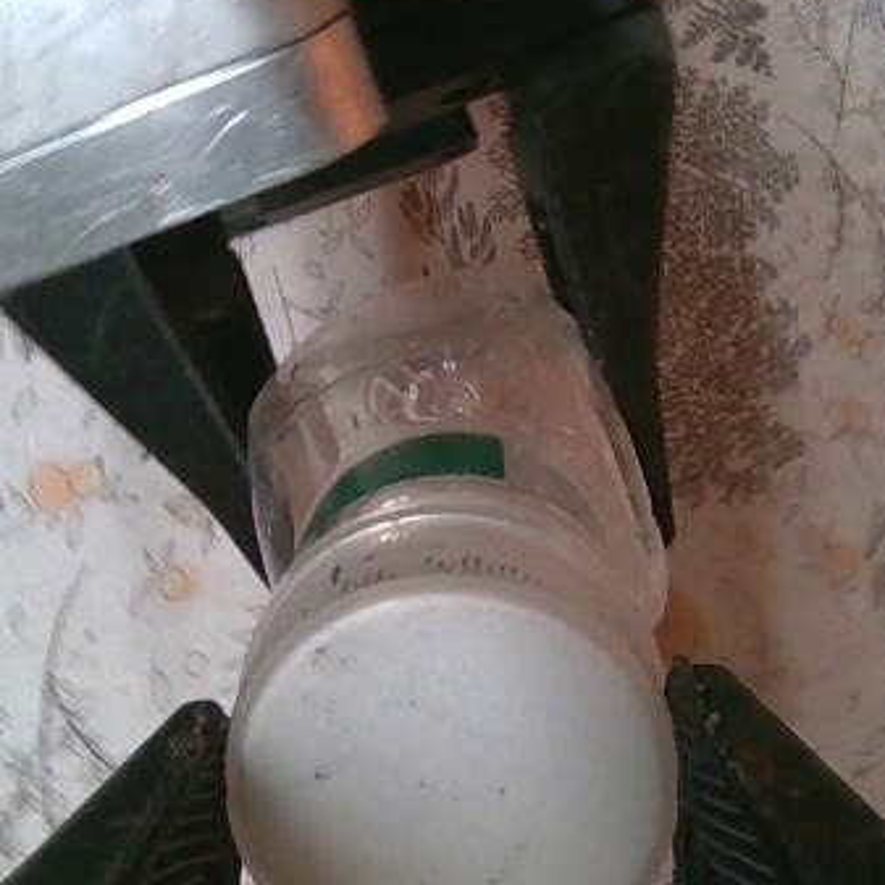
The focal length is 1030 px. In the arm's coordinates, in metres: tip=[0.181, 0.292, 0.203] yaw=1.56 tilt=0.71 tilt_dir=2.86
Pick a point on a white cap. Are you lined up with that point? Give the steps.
White cap: at (447, 789)
Where the gripper would land if it went straight down: (445, 732)
Error right in the picture: about -0.002 m
Error up in the picture: about -0.004 m
Picture right, in the arm's axes = (cos(yaw), sin(yaw)) = (cos(1.56), sin(1.56)) = (0.011, 1.000)
Picture up, in the arm's axes = (-sin(yaw), cos(yaw)) = (-1.000, 0.011)
Move = error right * picture right + error up * picture up = -0.002 * (0.011, 1.000) + (-0.004) * (-1.000, 0.011) = (0.004, -0.002) m
Target = tip + move = (0.181, 0.292) + (0.004, -0.002) = (0.185, 0.290) m
Distance to move = sqrt(0.004^2 + (-0.002)^2) = 0.004 m
Lined up (within 0.02 m)? 0.004 < 0.02, so yes
